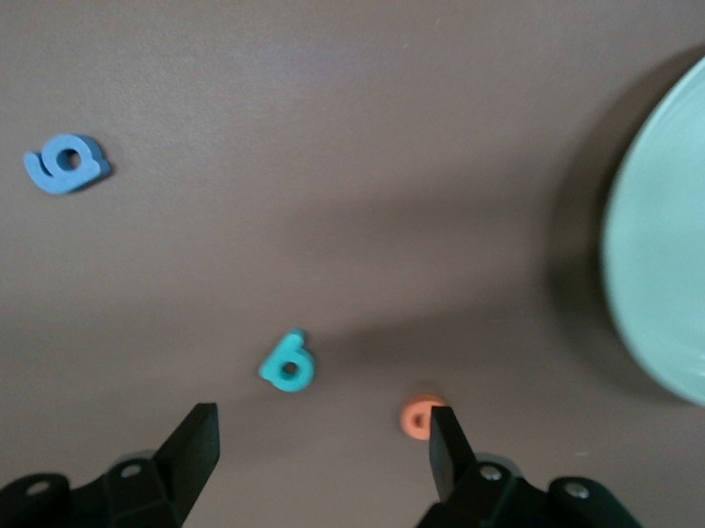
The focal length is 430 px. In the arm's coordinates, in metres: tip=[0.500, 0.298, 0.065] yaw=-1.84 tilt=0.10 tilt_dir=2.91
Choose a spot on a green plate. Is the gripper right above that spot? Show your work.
Green plate: pixel (654, 217)
Going straight down, the gripper lands at: (333, 345)
Error right in the picture: about 0.165 m
Error up in the picture: about 0.070 m
Picture right, in the arm's axes = (cos(yaw), sin(yaw)) = (cos(-1.84), sin(-1.84)) = (-0.266, -0.964)
Picture up, in the arm's axes = (-sin(yaw), cos(yaw)) = (0.964, -0.266)
Move = error right * picture right + error up * picture up = 0.165 * (-0.266, -0.964) + 0.070 * (0.964, -0.266) = (0.024, -0.178) m
Target = tip + move = (0.500, 0.298) + (0.024, -0.178) = (0.524, 0.120) m
Distance to move = sqrt(0.024^2 + (-0.178)^2) = 0.180 m
Lined up (within 0.02 m)? 0.180 >= 0.02, so no
